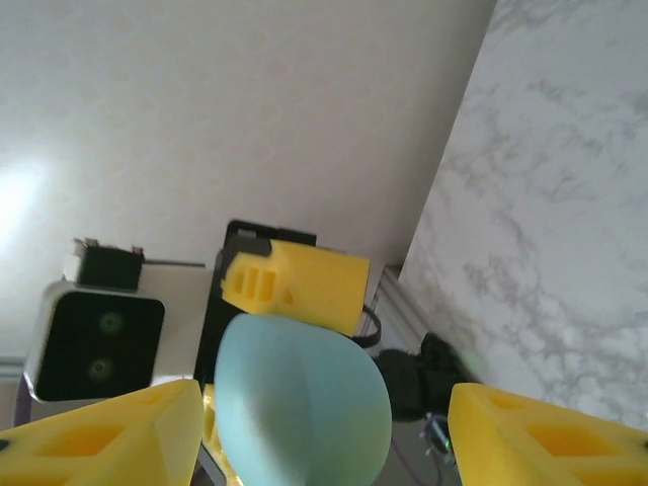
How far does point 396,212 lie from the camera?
79.0 cm

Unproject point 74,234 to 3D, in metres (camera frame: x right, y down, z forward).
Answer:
(-0.411, -0.014, 0.642)

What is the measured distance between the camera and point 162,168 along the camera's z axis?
637mm

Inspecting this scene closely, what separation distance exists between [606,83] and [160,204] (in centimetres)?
63.4

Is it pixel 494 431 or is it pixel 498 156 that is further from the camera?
pixel 498 156

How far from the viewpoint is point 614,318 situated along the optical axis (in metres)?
0.380

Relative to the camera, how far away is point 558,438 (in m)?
0.070

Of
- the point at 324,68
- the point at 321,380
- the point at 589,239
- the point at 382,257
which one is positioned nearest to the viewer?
the point at 321,380

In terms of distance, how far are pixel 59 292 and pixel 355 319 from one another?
10.9 centimetres

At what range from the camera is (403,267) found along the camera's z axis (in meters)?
0.773

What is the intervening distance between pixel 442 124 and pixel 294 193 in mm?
309

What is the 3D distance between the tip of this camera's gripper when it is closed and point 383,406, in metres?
0.013

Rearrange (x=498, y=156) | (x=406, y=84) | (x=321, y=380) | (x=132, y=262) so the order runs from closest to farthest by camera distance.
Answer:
(x=321, y=380)
(x=132, y=262)
(x=498, y=156)
(x=406, y=84)

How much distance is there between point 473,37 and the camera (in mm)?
692

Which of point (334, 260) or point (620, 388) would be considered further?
point (620, 388)

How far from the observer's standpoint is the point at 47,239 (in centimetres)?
63.5

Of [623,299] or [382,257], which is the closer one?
[623,299]

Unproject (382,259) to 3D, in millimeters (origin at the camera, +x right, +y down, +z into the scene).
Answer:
(118, 35, 828)

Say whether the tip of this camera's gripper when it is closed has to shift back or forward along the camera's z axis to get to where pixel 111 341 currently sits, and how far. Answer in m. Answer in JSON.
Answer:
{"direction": "forward", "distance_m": 0.060}

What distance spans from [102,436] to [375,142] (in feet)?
2.287

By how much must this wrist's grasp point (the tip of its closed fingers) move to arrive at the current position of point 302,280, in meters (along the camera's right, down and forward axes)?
(-0.008, -0.024, 0.027)

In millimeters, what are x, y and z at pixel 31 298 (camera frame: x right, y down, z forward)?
(-501, 94, 668)

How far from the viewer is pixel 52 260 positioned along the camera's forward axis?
0.651m

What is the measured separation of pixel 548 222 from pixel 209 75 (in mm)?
518

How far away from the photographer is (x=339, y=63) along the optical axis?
648mm

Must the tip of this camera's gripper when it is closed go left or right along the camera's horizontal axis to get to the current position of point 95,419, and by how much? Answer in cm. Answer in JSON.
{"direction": "left", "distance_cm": 4.2}

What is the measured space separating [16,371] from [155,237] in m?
0.365
